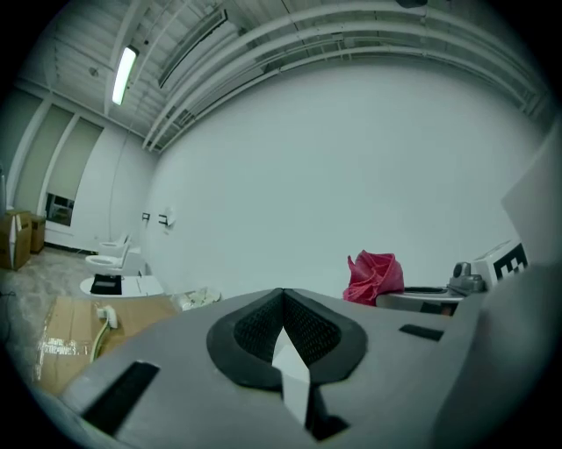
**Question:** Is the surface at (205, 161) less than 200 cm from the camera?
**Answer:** Yes.

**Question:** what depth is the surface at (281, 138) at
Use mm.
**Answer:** ~695 mm.

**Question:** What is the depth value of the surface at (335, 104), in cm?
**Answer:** ~58.3 cm.

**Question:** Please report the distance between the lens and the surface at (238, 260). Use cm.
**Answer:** ~65.0 cm.

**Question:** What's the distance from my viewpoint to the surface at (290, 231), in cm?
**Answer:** ~55.8 cm.

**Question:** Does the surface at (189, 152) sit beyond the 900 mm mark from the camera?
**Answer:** Yes.

